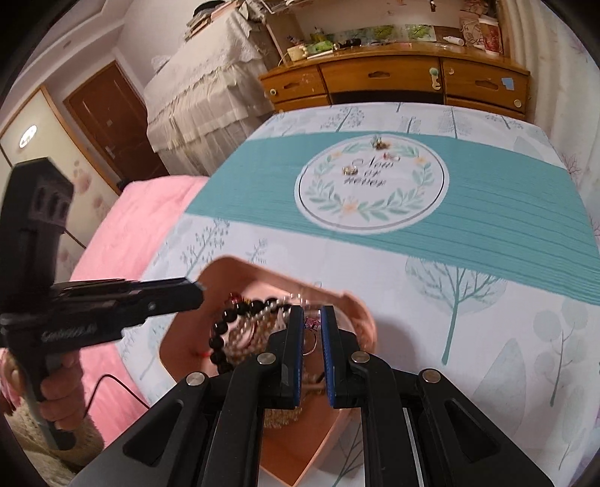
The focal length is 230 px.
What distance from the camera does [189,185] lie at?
78.2cm

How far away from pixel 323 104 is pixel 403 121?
749 millimetres

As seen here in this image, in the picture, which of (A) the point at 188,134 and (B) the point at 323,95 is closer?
(B) the point at 323,95

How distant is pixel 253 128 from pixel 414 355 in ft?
4.285

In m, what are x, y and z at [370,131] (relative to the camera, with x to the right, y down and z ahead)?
(0.103, -0.216, 0.340)

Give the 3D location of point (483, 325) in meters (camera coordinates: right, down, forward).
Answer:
(0.140, 0.055, 0.141)

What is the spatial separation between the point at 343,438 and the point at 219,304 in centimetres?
18.1

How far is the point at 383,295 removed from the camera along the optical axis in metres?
0.189

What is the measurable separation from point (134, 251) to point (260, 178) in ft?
2.255

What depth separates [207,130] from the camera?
1.223 m

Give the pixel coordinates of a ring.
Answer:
(311, 343)

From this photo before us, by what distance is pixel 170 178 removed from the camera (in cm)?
94.3

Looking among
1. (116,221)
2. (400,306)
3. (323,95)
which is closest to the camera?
(400,306)

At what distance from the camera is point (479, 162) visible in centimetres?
23.0

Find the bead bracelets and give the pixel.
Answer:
(225, 329)

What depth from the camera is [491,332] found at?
13.5 cm

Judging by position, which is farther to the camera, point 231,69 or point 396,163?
point 231,69

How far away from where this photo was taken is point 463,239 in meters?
0.188

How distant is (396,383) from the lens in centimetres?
6.5
